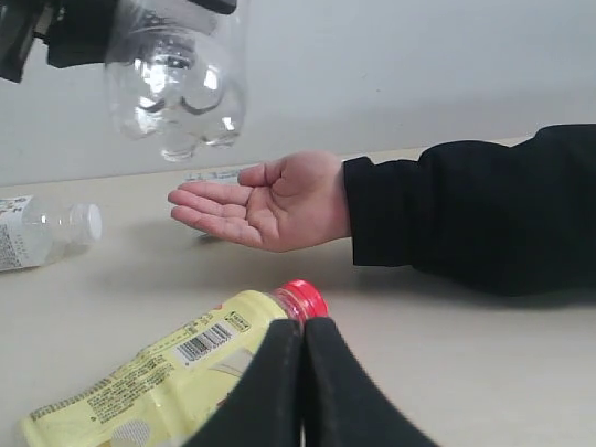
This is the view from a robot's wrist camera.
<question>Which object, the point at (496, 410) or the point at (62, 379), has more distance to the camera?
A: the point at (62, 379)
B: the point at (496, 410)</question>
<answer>A: the point at (62, 379)</answer>
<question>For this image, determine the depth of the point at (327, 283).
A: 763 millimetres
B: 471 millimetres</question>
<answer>B: 471 millimetres</answer>
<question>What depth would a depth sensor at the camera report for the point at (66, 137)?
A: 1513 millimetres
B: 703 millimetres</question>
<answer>B: 703 millimetres</answer>
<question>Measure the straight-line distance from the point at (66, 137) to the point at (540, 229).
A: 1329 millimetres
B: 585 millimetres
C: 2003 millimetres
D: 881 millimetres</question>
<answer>B: 585 millimetres</answer>
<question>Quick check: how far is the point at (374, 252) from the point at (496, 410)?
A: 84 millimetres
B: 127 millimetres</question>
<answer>B: 127 millimetres</answer>
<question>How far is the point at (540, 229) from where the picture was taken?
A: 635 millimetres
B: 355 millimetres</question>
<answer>B: 355 millimetres</answer>
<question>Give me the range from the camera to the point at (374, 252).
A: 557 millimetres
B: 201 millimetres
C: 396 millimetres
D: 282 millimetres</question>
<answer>C: 396 millimetres</answer>
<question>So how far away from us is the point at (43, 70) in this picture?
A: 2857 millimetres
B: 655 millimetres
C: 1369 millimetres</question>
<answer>B: 655 millimetres</answer>
